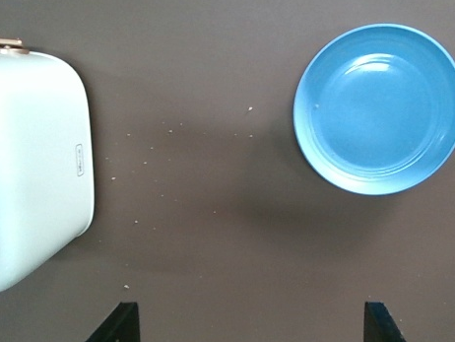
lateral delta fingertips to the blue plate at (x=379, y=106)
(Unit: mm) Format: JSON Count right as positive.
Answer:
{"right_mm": 132}
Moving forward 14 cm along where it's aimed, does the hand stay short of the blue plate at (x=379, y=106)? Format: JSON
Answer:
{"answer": true}
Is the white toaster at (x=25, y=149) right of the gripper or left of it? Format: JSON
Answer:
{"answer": "left"}
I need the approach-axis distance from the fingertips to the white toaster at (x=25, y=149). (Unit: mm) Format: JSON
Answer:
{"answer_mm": 185}
